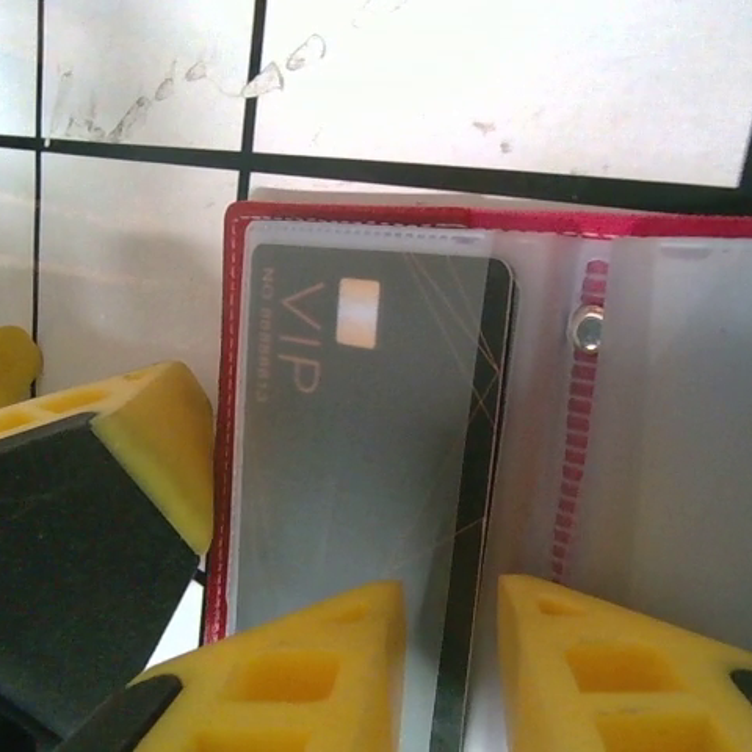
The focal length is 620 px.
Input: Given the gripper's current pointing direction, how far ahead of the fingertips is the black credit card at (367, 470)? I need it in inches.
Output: Looking down the gripper's axis, the fingertips are behind the black credit card at (367, 470) by 0.8 inches.
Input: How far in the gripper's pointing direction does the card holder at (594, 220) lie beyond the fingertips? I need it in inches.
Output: Projected onto the approach axis, the distance from the fingertips to the card holder at (594, 220) comes to 0.6 inches.
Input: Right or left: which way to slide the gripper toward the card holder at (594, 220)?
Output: To grasp the card holder at (594, 220), the jaws have to slide right.
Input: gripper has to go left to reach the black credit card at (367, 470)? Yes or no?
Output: yes
